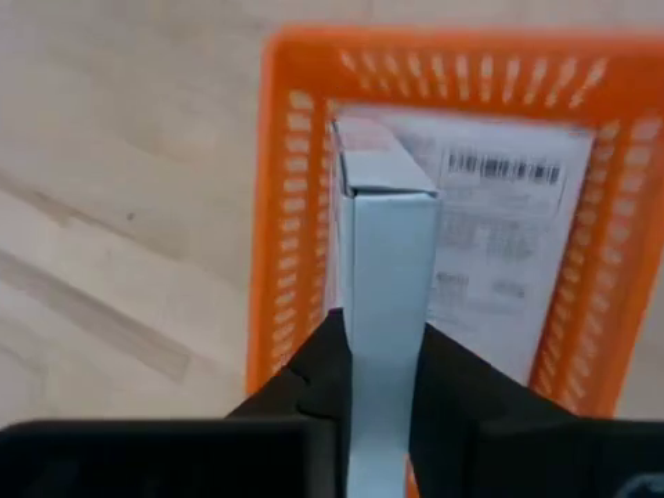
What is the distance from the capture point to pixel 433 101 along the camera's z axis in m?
0.15

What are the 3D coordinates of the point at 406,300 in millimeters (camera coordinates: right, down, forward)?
(13, 9, 78)

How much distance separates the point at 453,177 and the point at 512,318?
2.21 inches

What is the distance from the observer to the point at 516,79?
0.13m

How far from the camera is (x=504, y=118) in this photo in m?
0.15

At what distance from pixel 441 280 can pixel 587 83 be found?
3.06 inches

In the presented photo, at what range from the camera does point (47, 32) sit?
0.750ft

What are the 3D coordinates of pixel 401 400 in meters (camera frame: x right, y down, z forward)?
(0.013, 0.029, 0.085)

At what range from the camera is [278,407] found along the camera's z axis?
61 millimetres

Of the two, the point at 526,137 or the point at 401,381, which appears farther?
the point at 526,137

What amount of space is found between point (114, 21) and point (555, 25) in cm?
19.4

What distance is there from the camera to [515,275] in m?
0.16

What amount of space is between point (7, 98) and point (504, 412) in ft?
0.97

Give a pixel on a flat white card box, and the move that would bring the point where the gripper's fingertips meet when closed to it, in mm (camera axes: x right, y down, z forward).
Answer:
(388, 235), offset (0, -21, -36)

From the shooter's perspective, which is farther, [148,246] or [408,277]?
[148,246]

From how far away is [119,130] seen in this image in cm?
22.7

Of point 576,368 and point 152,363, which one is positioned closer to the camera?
point 576,368

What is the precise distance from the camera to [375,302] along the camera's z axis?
77 millimetres
